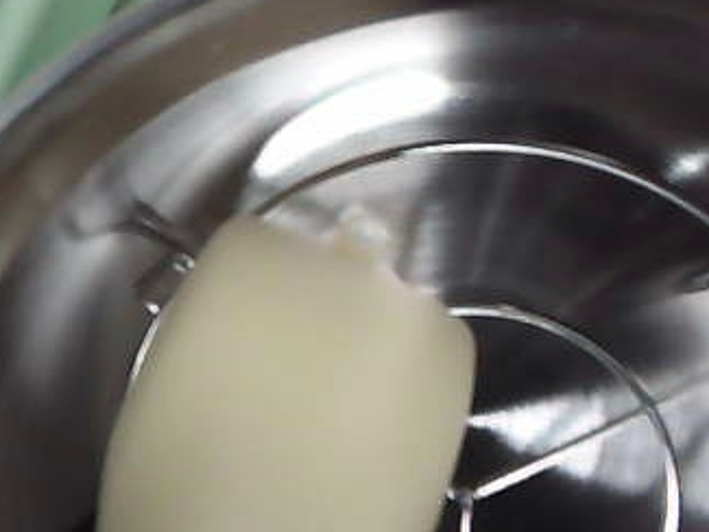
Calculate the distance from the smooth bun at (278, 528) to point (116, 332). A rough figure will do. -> 6 cm.
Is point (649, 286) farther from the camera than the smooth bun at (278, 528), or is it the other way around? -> Point (649, 286).
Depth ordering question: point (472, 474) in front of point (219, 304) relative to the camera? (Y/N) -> N.
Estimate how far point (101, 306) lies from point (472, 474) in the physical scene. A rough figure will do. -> 6 cm.
